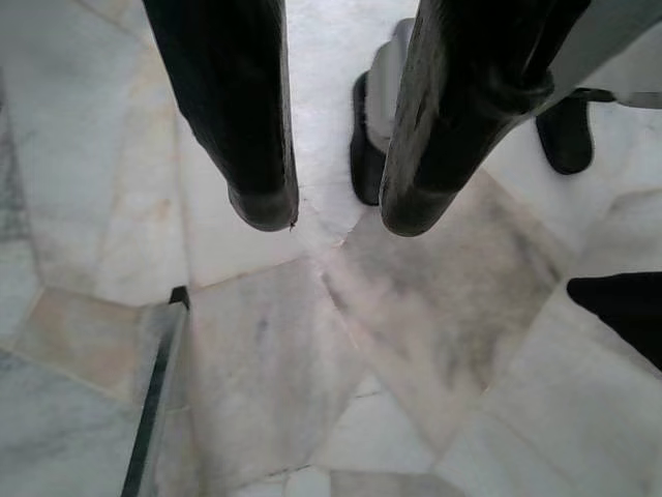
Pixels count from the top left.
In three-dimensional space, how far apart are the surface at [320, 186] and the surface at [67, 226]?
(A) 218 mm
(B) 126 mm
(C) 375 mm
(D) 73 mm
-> C
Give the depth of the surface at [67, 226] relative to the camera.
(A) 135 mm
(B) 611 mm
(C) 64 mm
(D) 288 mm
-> B
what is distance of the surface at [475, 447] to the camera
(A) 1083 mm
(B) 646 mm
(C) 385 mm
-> B
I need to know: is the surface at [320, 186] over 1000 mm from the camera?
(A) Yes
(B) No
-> B
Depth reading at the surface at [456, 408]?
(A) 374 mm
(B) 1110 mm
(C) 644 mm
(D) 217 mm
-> C
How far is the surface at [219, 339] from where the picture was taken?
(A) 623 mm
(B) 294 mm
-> A
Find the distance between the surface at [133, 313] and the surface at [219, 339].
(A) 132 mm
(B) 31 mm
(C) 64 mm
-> A
